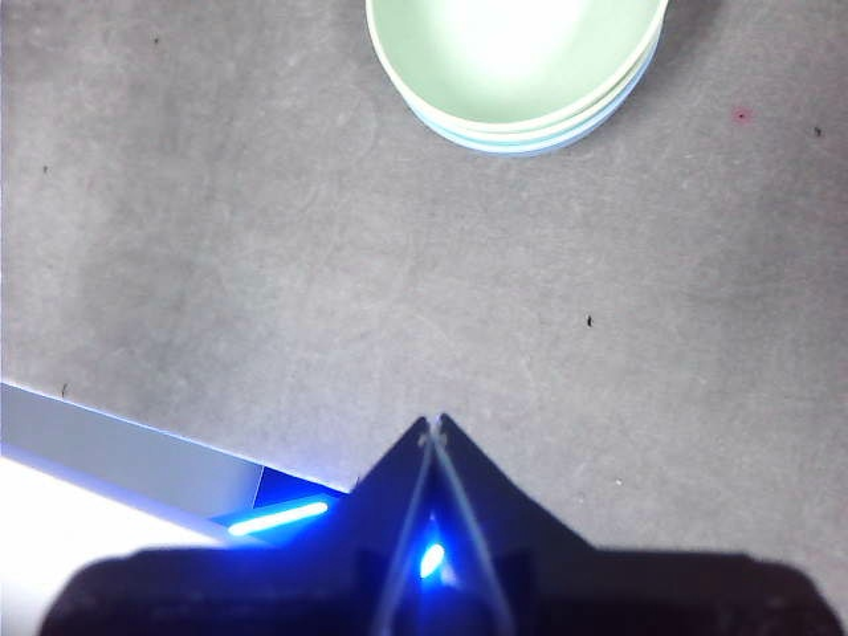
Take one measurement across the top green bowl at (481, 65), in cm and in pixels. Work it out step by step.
Real size: about 11.0 cm
Edge pixels: (383, 66), (631, 66)
Size in pixels = 631 - 383 = 248 px
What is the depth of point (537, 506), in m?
0.09
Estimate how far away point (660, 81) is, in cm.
32.8
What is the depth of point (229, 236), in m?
0.39
